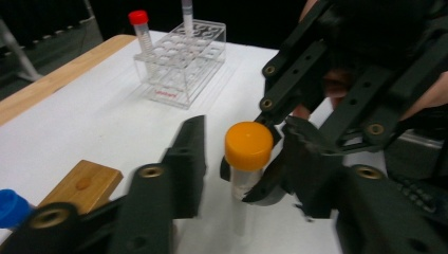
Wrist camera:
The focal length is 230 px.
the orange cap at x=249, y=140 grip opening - 2.0cm
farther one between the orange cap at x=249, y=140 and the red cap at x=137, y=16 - the red cap
